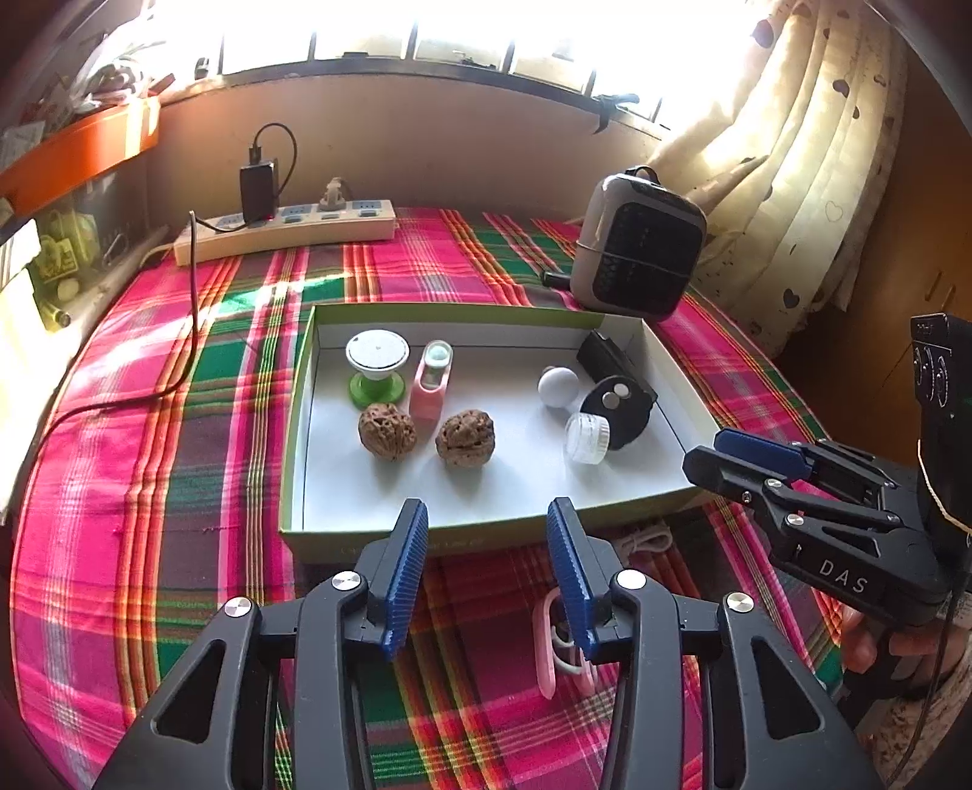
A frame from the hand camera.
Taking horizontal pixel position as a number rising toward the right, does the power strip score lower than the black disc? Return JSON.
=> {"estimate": "yes"}
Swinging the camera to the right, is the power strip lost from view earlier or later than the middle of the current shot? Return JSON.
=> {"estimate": "earlier"}
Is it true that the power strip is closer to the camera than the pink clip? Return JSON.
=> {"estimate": "no"}
